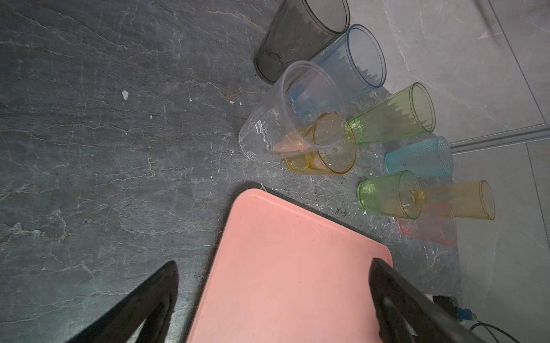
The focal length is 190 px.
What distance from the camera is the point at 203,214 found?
249 millimetres

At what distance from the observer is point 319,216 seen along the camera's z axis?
339mm

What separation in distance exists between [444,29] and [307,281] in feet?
1.830

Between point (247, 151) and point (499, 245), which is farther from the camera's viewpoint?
point (499, 245)

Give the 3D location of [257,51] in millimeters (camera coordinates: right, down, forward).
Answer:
(-31, -182, 338)

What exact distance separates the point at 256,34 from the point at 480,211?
57.9cm

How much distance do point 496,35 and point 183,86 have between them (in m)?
0.630

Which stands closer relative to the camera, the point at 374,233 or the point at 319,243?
the point at 319,243

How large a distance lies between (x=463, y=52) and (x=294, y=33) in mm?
477

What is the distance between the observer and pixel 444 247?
1.925 feet

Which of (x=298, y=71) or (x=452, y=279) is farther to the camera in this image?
(x=452, y=279)

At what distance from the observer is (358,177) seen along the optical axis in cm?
42.8

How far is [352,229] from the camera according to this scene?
1.276 ft

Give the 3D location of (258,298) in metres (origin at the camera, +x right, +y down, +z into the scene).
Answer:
(-0.022, 0.175, 0.265)

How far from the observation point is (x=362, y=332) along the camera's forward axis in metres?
0.353

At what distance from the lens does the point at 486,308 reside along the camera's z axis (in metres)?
0.599

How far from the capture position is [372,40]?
0.274 metres
